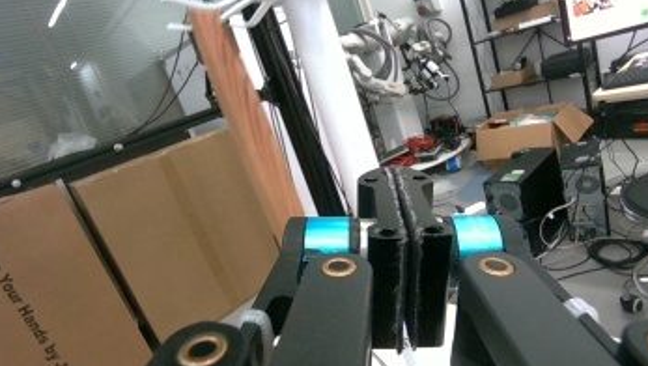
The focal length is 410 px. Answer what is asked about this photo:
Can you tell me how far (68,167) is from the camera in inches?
44.04

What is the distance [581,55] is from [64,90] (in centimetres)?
315.3

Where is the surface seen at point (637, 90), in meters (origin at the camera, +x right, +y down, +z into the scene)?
(0.989, -0.292, 1.212)

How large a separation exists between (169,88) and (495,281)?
9.856 feet

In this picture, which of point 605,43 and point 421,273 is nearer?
point 421,273

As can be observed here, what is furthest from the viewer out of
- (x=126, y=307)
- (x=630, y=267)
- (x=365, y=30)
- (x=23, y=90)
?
(x=365, y=30)

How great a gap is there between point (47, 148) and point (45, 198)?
0.946 meters

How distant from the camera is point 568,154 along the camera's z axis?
1.655m

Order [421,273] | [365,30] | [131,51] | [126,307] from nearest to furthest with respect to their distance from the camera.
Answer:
[421,273] → [126,307] → [131,51] → [365,30]

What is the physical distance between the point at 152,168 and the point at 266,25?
915mm

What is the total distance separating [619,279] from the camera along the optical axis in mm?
1377

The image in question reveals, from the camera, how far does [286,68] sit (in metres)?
1.430

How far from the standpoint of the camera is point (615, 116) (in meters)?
2.430

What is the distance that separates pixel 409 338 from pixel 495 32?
3.121 meters

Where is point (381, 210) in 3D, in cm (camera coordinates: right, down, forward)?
(1.3, 0.6, 9.0)

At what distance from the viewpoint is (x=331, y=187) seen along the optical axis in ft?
5.154

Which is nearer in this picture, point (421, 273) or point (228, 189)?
point (421, 273)

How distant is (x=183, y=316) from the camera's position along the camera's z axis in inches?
76.66

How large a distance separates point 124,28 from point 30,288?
1.736 meters

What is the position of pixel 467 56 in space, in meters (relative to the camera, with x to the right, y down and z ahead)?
(1.139, -0.997, 3.146)

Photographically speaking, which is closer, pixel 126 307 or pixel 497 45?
pixel 126 307

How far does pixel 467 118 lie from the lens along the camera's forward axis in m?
3.327

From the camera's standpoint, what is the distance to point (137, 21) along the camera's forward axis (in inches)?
106.22
